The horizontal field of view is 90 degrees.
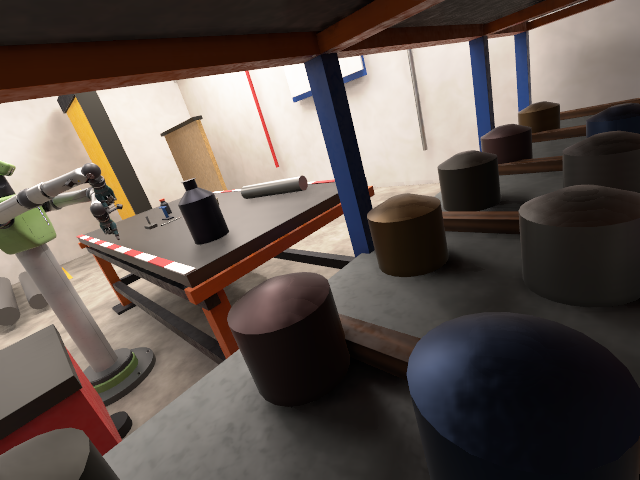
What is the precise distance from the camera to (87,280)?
4.835 m

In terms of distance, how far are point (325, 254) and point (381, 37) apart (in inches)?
58.72

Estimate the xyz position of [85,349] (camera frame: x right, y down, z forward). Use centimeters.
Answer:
(-150.1, 70.1, 204.0)

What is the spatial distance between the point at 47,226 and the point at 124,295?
130.0 centimetres

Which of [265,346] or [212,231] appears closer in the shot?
[265,346]

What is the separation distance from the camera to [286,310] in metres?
0.689

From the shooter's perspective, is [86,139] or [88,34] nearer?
[88,34]

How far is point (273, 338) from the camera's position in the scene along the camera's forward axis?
26.19 inches

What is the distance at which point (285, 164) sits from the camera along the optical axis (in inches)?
254.30

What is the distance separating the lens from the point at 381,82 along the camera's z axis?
4.354 m

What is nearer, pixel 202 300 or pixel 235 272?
pixel 202 300

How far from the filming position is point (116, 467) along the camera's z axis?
714 millimetres

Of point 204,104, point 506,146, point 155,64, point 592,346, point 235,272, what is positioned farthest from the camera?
point 204,104

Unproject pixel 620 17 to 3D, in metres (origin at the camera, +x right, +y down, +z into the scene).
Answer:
(2.542, -1.883, 2.698)

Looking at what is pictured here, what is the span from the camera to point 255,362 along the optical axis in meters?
0.711

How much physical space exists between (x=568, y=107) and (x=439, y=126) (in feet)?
4.335

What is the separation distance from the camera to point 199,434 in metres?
0.735

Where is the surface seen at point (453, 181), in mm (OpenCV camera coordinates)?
(614, -269, 1466)

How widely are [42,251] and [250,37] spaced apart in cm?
183.0

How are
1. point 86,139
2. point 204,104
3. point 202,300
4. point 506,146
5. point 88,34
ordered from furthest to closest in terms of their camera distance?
point 204,104, point 86,139, point 506,146, point 202,300, point 88,34

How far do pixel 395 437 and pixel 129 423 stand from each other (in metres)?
1.775

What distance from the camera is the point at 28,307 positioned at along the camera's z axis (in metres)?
4.391

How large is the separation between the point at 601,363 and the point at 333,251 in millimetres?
2866
